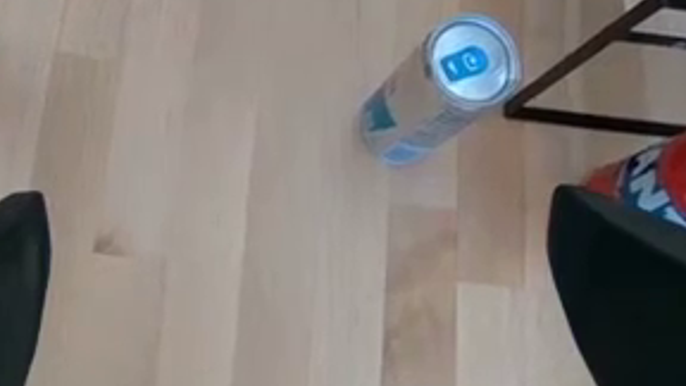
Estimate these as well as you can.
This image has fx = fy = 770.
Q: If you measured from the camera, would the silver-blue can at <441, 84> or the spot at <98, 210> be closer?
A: The silver-blue can at <441, 84>.
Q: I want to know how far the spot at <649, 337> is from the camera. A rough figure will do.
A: 0.09 meters.
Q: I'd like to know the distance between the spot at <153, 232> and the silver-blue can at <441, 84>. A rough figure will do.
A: 0.20 meters.
